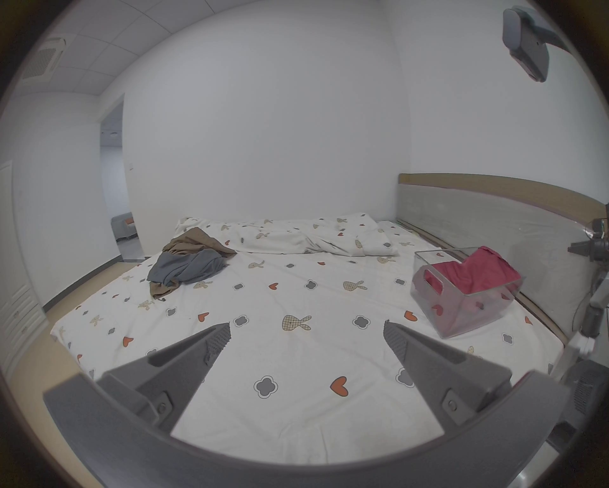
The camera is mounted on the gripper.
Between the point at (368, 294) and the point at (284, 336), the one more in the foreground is the point at (284, 336).
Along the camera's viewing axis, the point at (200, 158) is 1226 mm out.
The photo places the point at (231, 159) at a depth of 1235 mm.
